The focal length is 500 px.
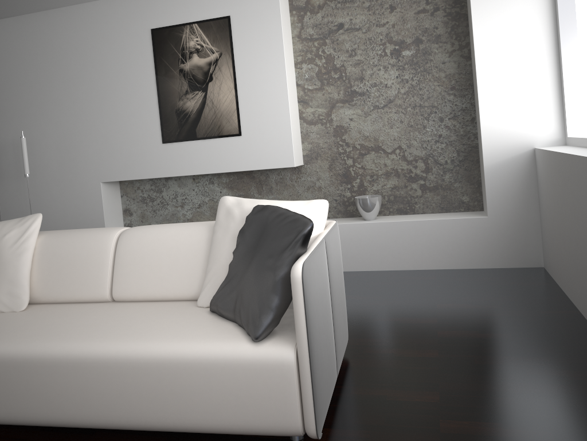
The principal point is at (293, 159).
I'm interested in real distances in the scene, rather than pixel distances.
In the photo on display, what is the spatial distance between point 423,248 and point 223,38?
2.35 metres

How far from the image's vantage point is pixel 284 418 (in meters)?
1.71

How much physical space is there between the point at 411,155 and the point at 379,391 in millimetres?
2354

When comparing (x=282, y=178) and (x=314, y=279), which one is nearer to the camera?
(x=314, y=279)

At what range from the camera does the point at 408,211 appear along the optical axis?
4.18 meters

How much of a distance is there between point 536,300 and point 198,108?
2.91 metres

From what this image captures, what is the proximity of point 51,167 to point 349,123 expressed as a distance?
9.30 ft

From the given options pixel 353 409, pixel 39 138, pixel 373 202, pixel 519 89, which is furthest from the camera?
pixel 39 138

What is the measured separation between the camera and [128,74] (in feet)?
14.7

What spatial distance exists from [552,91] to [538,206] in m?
0.83

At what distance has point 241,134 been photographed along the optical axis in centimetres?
423

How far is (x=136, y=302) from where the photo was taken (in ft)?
8.07

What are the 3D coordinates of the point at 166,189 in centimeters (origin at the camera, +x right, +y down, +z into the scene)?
(-120, 28, 477)

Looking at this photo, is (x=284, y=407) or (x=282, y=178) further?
(x=282, y=178)

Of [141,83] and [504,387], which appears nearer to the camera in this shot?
[504,387]

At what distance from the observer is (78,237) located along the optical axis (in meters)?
2.63

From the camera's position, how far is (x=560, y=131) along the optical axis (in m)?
3.60

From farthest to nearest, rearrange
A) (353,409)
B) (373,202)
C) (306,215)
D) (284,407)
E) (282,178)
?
(282,178), (373,202), (306,215), (353,409), (284,407)

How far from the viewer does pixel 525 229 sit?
145 inches

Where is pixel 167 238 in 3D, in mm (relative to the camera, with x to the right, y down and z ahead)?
(-620, 388, 2489)

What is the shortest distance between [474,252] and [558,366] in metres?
1.64

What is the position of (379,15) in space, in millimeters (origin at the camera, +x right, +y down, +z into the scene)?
(706, -1190, 4159)

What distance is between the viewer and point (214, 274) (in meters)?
2.28
